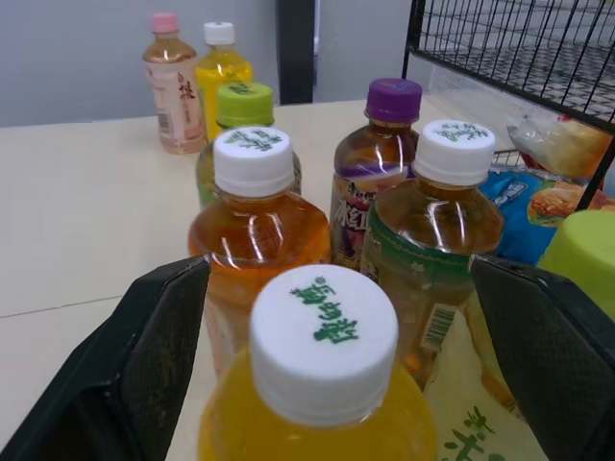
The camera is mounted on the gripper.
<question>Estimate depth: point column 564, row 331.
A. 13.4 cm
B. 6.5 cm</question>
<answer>B. 6.5 cm</answer>
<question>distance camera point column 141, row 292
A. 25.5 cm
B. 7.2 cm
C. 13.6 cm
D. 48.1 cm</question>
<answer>B. 7.2 cm</answer>
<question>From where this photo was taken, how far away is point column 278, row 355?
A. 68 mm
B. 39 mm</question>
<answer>A. 68 mm</answer>
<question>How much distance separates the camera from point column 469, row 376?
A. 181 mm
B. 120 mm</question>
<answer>B. 120 mm</answer>
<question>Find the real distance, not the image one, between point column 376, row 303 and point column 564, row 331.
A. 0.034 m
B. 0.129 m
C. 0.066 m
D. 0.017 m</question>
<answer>A. 0.034 m</answer>
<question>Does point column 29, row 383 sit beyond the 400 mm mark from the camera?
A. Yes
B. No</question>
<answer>B. No</answer>
